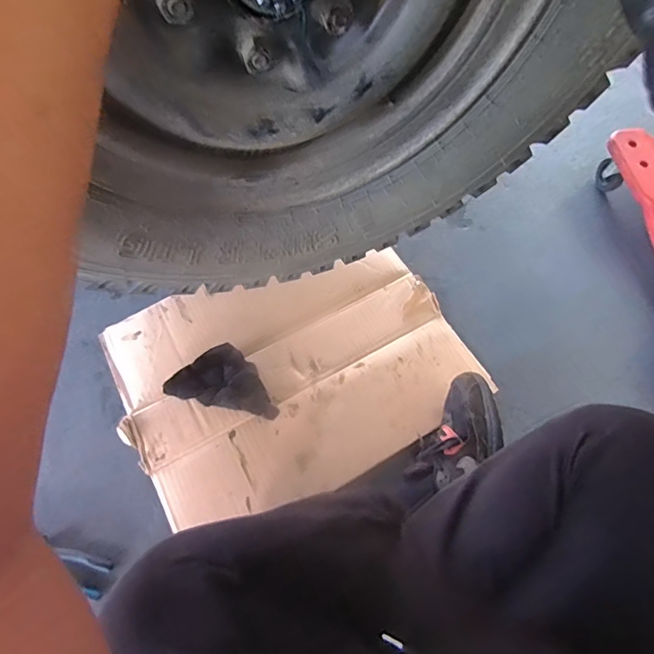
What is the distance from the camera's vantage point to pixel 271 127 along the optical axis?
15.43 inches

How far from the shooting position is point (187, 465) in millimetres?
698

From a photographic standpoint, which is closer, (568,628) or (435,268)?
(568,628)

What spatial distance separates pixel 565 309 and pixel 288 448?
586 millimetres

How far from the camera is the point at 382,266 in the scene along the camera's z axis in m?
0.847

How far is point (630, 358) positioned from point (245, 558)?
0.741 m

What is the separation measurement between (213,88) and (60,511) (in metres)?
0.645

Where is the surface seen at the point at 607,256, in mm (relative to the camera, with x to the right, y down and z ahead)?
(564, -141, 874)

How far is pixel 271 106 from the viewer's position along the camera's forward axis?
1.263 ft

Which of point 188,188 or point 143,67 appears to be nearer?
point 143,67

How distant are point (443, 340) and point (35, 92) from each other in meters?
0.727

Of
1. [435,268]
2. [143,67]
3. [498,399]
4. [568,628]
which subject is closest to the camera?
[143,67]

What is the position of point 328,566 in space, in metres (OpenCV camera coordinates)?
(0.001, 0.265, 0.482)

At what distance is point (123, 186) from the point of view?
1.253 feet

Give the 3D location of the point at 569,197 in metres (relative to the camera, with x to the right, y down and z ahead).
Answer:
(0.524, -0.279, 0.938)

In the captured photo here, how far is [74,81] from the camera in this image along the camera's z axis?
0.139 metres

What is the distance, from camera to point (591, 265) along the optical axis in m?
0.870

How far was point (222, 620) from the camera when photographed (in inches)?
16.16

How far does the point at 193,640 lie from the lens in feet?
1.310

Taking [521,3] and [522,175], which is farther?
[522,175]

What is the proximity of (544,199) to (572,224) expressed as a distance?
0.081m

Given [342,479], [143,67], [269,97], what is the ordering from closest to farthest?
[143,67] < [269,97] < [342,479]

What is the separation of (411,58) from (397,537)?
0.498 metres
